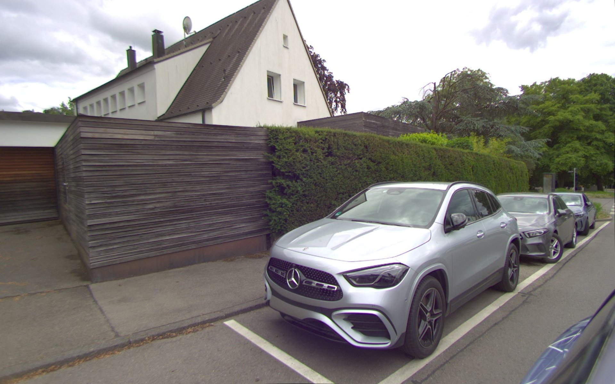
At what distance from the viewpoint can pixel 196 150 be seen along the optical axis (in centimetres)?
540

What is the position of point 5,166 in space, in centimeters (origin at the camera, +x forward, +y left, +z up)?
(805, 754, 54)

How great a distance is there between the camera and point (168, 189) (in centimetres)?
515

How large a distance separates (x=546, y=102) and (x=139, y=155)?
5391cm

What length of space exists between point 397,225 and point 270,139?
116 inches

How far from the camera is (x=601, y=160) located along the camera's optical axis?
38293 mm

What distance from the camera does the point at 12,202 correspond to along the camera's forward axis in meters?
8.13

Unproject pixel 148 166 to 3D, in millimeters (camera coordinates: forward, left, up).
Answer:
(4935, 2399, 323)

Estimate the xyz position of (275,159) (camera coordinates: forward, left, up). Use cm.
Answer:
(639, 56, 56)

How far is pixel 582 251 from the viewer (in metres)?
7.64

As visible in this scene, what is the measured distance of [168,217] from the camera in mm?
5152

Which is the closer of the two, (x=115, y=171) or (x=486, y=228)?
(x=486, y=228)

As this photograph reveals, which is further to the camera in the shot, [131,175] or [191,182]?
[191,182]

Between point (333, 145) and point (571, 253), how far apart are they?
5.99m

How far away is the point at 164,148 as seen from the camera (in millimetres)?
5082

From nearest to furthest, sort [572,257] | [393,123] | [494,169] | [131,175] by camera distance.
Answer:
[131,175] → [572,257] → [494,169] → [393,123]

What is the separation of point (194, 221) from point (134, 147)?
148cm

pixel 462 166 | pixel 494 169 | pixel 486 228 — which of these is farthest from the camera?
pixel 494 169

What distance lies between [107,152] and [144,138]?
55 centimetres

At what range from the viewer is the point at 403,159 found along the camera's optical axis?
29.0 feet

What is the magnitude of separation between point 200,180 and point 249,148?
3.74 ft

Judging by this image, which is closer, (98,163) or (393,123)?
(98,163)

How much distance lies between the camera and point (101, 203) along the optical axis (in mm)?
4524
